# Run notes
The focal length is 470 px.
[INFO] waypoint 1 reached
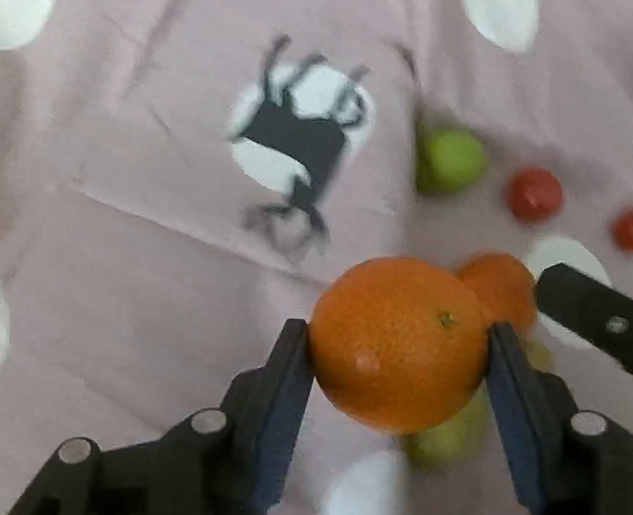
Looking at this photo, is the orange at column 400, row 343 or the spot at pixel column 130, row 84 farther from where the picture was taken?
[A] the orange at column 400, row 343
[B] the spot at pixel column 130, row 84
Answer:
[B] the spot at pixel column 130, row 84
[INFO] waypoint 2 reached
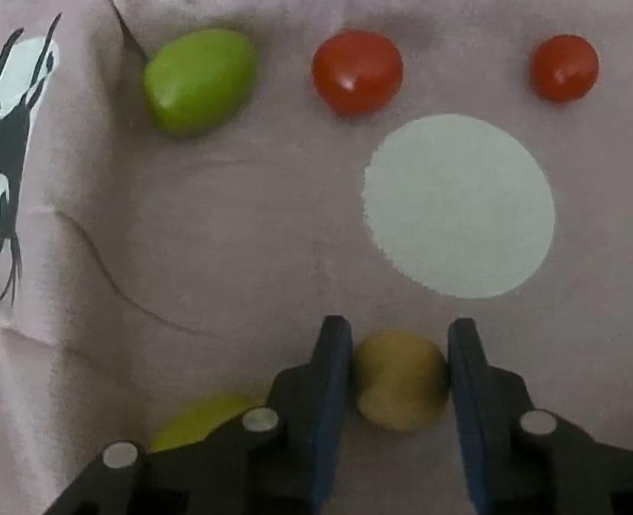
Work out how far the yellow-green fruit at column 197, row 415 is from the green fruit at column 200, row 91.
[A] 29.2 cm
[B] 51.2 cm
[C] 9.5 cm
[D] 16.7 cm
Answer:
[C] 9.5 cm
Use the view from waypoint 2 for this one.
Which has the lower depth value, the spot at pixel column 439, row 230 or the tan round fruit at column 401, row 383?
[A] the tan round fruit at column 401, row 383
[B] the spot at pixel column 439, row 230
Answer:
[A] the tan round fruit at column 401, row 383
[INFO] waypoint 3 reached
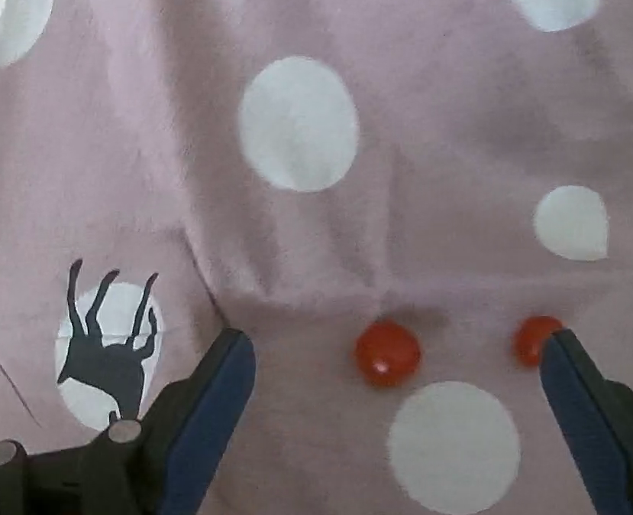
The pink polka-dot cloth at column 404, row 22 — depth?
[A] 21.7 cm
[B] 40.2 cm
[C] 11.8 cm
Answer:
[A] 21.7 cm
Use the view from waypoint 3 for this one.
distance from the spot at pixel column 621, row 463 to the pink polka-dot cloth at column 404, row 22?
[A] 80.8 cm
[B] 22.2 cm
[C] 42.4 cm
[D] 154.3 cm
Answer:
[B] 22.2 cm
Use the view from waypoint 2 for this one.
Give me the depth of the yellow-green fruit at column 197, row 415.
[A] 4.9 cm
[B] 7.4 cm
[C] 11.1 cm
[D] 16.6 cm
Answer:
[C] 11.1 cm
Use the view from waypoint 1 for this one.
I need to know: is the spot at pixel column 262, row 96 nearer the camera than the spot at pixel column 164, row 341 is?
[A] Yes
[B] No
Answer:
[B] No
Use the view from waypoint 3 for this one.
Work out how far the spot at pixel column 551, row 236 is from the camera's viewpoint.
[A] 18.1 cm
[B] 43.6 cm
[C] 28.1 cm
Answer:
[C] 28.1 cm
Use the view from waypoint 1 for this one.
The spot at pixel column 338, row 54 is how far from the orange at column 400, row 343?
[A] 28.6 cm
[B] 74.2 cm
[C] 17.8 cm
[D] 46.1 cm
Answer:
[C] 17.8 cm
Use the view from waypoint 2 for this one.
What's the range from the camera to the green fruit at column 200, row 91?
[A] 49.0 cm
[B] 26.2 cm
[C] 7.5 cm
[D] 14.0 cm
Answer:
[D] 14.0 cm
